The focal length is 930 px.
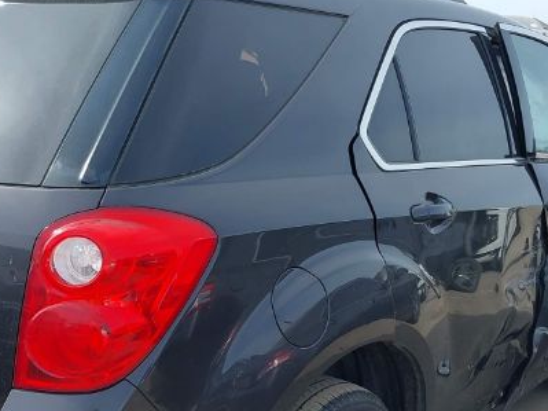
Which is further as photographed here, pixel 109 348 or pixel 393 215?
pixel 393 215

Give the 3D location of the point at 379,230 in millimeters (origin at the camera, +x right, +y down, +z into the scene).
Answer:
(277, 67, 2491)

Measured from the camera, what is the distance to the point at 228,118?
2175 mm

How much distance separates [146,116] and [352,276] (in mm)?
677

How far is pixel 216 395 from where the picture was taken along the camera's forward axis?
196cm

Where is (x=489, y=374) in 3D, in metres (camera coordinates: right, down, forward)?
(0.74, 0.58, 3.24)

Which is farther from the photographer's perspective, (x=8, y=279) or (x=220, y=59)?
(x=220, y=59)

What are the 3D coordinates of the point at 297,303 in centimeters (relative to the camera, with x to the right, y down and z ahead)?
(5, 23, 215)

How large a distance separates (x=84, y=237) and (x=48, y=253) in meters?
0.08

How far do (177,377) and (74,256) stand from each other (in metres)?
0.33

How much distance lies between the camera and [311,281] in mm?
2204

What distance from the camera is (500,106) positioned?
341cm

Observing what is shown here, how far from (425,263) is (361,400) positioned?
466mm

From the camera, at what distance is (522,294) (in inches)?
132

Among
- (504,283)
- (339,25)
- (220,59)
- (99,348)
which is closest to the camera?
(99,348)

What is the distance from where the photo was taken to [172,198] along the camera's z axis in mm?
1963

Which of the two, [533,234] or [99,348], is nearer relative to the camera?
[99,348]

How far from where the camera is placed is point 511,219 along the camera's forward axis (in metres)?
3.18

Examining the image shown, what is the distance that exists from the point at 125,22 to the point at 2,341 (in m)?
0.77

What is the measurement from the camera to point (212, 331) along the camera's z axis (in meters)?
1.95

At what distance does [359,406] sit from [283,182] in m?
0.64

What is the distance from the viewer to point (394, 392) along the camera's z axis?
110 inches

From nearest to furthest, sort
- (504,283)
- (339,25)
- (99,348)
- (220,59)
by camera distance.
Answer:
(99,348) → (220,59) → (339,25) → (504,283)
